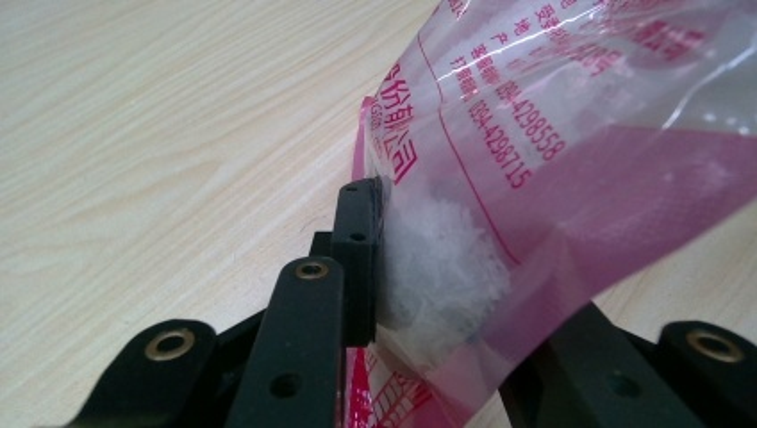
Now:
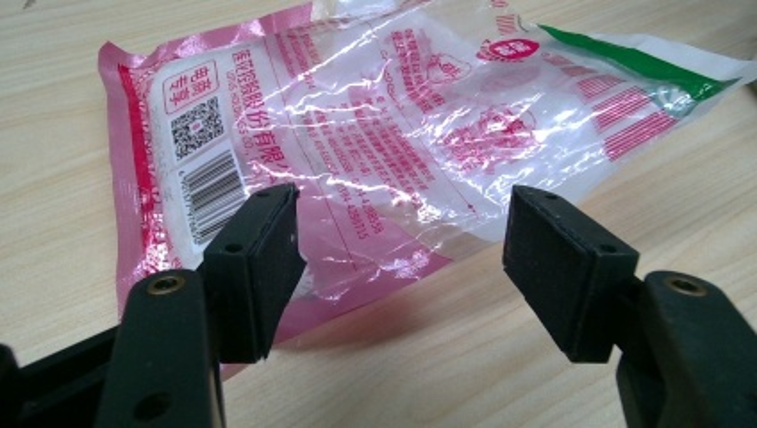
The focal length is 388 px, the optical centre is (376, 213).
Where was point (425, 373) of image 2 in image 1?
out of view
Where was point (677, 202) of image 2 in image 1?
hidden
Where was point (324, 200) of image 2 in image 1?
moved
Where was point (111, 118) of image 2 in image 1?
out of view
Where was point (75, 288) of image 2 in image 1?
out of view
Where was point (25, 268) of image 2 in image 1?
out of view
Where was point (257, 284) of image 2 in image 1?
on the gripper
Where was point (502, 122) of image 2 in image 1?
hidden
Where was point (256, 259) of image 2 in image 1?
on the gripper
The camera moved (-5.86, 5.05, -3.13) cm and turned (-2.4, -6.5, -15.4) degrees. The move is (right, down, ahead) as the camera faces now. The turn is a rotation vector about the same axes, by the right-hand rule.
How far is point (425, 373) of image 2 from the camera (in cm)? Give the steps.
In image 1: out of view, so can't triangulate
Depth ≈ 12.2 cm
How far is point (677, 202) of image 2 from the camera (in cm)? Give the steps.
In image 1: hidden, so can't triangulate
Depth ≈ 15.8 cm
